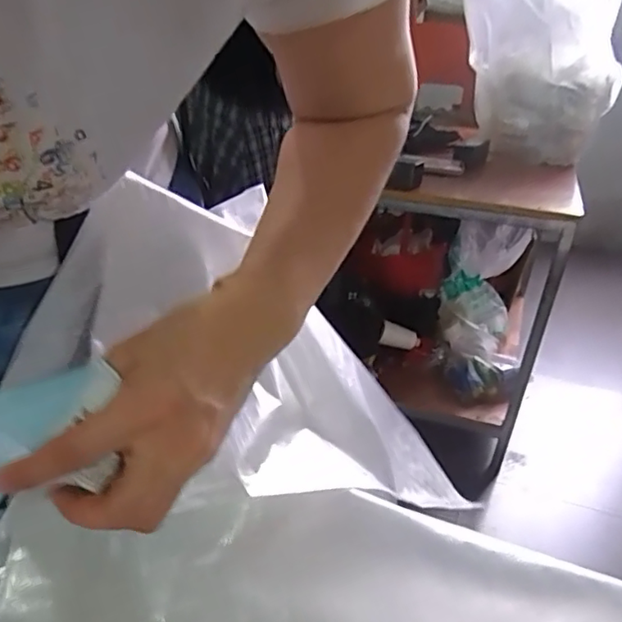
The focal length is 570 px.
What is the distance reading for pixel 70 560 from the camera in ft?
1.403

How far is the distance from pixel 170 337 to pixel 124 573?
25.8 centimetres

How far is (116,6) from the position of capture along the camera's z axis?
0.772ft

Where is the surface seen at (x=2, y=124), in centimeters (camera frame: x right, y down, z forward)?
(-13.0, -7.5, 25.2)

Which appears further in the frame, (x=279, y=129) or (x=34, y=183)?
(x=279, y=129)

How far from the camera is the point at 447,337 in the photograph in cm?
157.1

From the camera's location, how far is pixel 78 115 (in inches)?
10.41

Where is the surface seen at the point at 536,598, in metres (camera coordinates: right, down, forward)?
(0.186, 0.239, 0.439)

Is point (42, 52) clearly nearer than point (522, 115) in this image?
Yes

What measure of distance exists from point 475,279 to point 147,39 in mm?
1548

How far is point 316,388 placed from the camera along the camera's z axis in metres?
0.563

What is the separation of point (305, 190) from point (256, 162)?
118.6 cm

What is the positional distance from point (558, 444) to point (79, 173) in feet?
6.160

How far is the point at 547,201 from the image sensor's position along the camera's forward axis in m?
1.499

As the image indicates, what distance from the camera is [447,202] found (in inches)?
47.98

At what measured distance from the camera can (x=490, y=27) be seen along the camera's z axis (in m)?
1.592

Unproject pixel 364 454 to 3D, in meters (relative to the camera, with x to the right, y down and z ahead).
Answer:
(0.055, 0.152, 0.574)

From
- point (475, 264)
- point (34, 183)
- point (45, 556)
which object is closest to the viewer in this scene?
point (34, 183)

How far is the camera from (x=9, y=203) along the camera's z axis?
286 mm

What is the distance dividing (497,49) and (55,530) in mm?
1560

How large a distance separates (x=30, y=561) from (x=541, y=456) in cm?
172.7

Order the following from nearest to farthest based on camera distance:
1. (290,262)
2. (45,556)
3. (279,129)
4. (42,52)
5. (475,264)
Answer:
(42,52), (290,262), (45,556), (279,129), (475,264)
